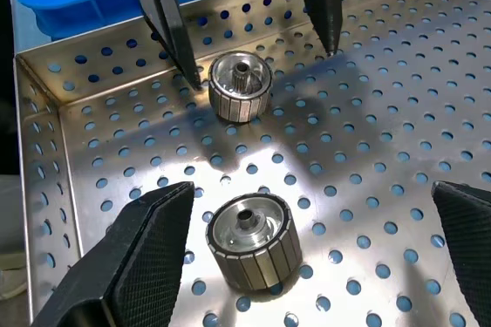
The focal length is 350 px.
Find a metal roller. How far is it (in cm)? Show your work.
Pixel: (251, 234)
Endpoints: (239, 197), (269, 287)
Apparent size = sqrt((269 - 239)^2 + (287 - 197)^2) = 95 px
True size ≈ 3.8 cm
Distance = focal length * true size / apparent size = 350 * 3.8 / 95 = 14.0 cm
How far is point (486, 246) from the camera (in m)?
0.077
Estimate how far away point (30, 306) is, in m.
0.118
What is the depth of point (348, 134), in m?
0.192
